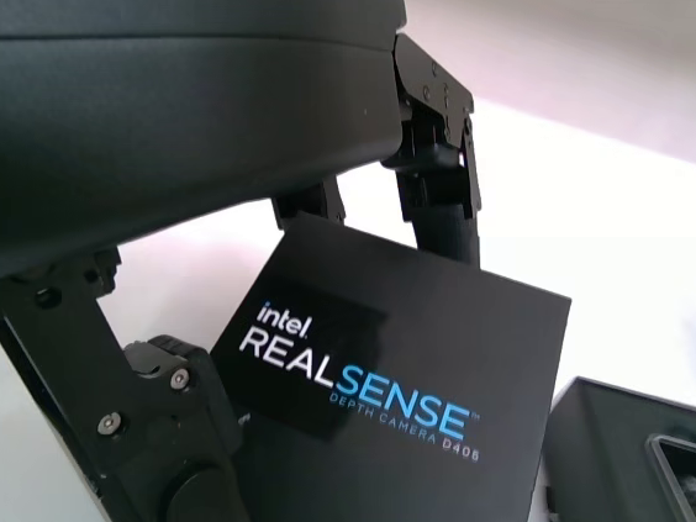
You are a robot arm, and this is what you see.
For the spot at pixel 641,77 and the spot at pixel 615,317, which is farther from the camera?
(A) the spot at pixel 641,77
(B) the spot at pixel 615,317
A

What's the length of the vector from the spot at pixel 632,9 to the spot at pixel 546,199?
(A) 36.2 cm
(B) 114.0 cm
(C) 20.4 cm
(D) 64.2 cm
C

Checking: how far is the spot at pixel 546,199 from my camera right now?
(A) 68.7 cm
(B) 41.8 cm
B

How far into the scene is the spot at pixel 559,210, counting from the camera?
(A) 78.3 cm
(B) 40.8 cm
B

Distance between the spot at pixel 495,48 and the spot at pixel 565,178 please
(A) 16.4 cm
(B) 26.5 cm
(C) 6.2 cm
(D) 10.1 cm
A

